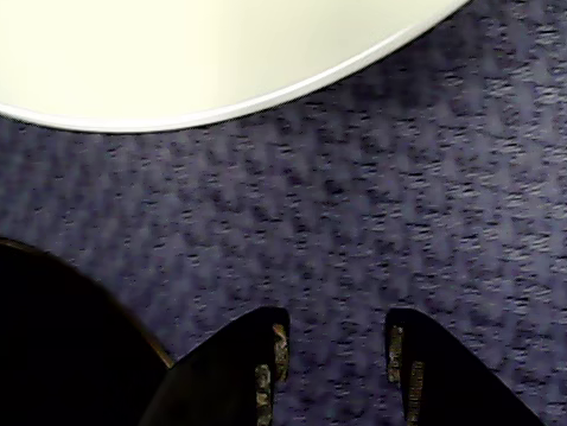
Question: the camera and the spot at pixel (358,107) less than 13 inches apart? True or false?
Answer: true

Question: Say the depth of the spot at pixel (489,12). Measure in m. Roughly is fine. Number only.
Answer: 0.12

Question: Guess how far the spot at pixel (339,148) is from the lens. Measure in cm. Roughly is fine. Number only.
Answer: 14

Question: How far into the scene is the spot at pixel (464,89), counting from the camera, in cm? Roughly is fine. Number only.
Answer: 13

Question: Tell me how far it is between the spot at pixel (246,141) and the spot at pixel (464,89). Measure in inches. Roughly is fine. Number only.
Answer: 2

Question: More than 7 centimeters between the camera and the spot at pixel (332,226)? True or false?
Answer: true

